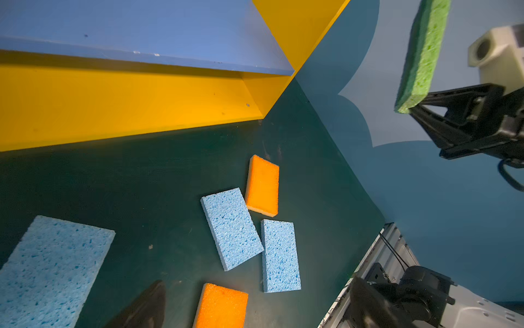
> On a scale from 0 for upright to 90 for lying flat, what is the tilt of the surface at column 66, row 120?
88 deg
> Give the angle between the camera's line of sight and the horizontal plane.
46 deg
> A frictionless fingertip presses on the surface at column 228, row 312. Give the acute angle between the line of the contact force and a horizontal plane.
88 deg
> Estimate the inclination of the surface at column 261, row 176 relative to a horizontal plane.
2 deg
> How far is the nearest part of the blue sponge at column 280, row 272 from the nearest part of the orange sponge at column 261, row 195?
10 mm
